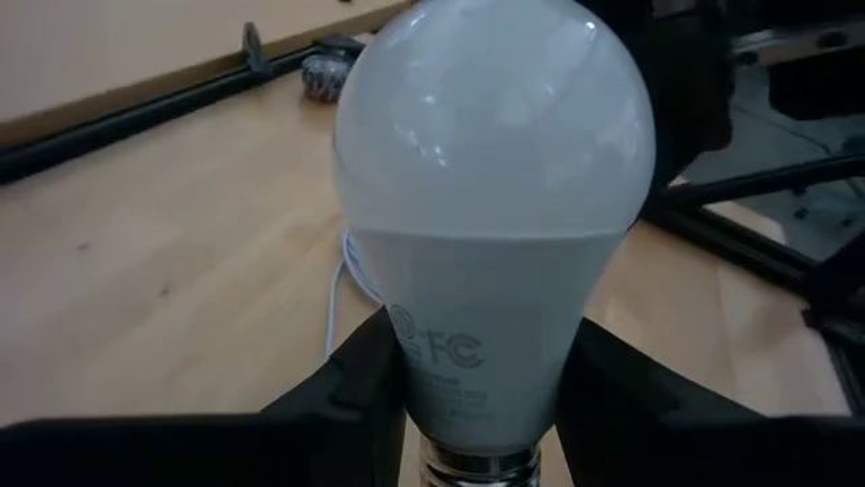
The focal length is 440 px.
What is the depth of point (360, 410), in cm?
5.9
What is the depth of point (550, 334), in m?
0.07
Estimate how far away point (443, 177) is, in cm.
6.0
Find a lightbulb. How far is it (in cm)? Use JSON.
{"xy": [493, 135], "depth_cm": 5.9}
